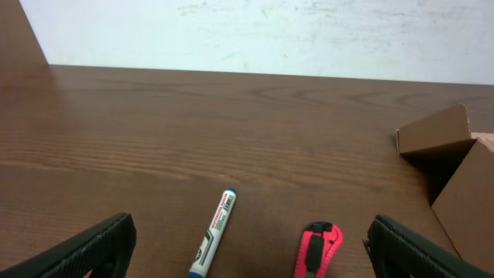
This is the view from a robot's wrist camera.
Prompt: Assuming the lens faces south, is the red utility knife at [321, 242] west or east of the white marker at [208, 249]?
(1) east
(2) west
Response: 2

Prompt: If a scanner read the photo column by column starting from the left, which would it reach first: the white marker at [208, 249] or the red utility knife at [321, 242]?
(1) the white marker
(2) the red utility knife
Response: 1

